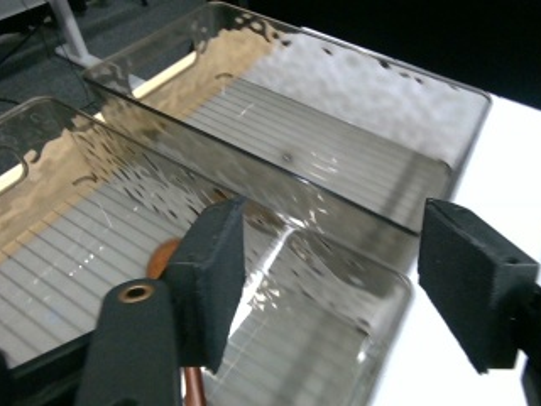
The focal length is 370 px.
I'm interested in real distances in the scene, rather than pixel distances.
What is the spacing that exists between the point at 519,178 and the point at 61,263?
1.208ft

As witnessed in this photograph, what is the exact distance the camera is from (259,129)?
0.35 m

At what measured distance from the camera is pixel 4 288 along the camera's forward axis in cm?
25.1

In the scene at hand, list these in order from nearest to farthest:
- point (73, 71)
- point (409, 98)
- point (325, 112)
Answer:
point (409, 98)
point (325, 112)
point (73, 71)

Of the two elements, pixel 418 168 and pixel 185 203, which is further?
pixel 418 168

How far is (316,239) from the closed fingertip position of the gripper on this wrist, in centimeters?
7.5

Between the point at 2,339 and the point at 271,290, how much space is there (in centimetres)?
16.3

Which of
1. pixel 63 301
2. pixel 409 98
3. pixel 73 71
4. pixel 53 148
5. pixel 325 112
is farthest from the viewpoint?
pixel 73 71

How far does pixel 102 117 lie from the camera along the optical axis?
0.29 m

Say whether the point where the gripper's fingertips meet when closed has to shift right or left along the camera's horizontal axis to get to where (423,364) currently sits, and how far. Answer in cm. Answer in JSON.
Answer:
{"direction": "right", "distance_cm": 7.4}

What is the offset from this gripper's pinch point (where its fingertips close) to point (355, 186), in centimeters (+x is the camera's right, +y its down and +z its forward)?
(5.2, -2.1, 18.9)

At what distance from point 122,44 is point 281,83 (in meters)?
1.74

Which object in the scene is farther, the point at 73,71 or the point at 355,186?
the point at 73,71

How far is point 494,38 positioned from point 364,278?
0.50m

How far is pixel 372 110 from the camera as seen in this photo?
32.4cm

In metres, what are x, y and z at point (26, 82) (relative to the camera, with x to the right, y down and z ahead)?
(-1.019, -0.507, 1.619)

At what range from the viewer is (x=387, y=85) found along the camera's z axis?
0.30m

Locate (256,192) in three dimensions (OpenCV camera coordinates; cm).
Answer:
(-0.9, -0.7, 24.1)

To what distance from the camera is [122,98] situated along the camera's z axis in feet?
0.84

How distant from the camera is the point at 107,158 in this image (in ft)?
0.88

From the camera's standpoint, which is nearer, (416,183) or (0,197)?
(0,197)

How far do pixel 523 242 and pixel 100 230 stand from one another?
12.45 inches

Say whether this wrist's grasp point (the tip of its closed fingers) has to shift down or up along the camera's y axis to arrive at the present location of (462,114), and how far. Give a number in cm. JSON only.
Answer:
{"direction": "up", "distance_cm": 7.8}

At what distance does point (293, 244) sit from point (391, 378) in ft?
0.33

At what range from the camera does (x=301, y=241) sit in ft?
0.65

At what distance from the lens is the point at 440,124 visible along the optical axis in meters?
0.29

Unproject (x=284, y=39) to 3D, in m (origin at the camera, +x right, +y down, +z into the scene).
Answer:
(0.013, -0.145, 0.326)
